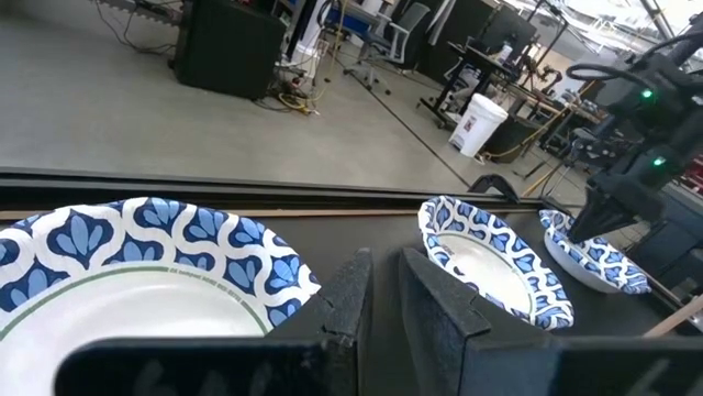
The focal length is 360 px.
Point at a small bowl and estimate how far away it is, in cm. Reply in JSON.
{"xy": [475, 246], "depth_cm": 44.5}
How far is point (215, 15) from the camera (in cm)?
193.9
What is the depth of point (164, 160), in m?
1.516
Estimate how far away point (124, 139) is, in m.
1.508
